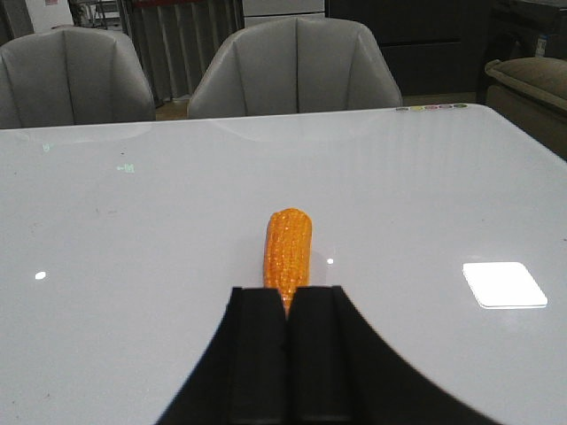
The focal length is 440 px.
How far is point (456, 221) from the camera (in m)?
0.495
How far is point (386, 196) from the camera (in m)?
0.562
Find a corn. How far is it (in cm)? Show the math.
Location: (288, 238)
Opposite edges: (264, 258), (308, 261)
Span in the image = √((308 − 264)² + (261 − 258)²) = 44 px
True span ≈ 3.9 cm
Depth = focal length × true span / span in the image = 440 × 3.9 / 44 = 39.0 cm
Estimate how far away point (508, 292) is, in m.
0.386
